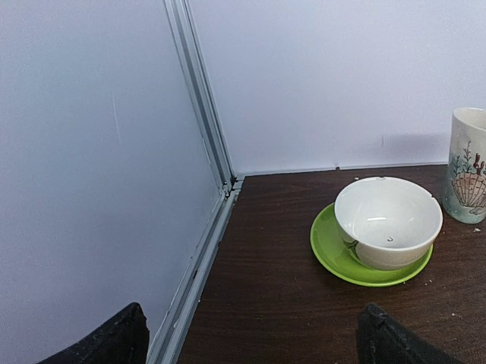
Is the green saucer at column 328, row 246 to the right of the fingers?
Yes
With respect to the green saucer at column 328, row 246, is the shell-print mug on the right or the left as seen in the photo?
right
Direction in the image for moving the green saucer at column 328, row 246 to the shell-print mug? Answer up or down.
up
